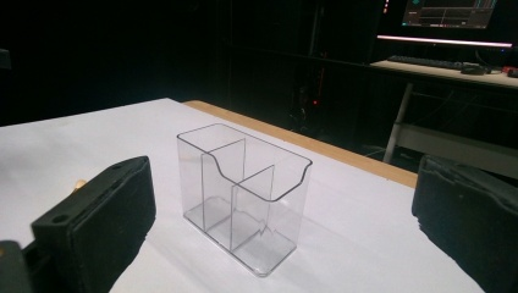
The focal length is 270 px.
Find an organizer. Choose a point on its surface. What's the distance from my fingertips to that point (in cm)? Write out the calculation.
Where the fingertips would meet: at (279, 166), depth ≈ 11.2 cm
Organizer: at (244, 195), depth ≈ 21.8 cm
Ahead = object depth - fingertip depth = 21.8 - 11.2 = 10.6 cm
Right of the fingertips ≈ -2.0 cm
Down from the fingertips ≈ 3.2 cm
Straight-line distance = √(ahead² + right² + down²) = √(10.6² + (-2.0)² + 3.2²) = 11.3 cm
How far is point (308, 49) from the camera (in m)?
2.042
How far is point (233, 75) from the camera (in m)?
1.655
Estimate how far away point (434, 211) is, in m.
0.075
